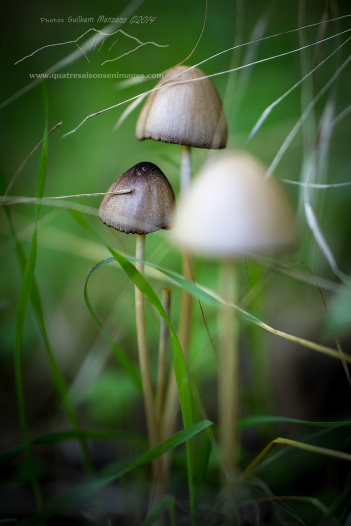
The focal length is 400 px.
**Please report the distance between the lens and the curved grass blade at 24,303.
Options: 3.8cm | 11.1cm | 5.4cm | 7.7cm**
11.1cm

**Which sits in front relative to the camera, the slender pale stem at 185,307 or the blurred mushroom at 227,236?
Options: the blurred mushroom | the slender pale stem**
the blurred mushroom

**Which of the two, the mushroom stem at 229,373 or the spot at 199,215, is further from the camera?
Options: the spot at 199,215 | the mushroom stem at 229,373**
the mushroom stem at 229,373

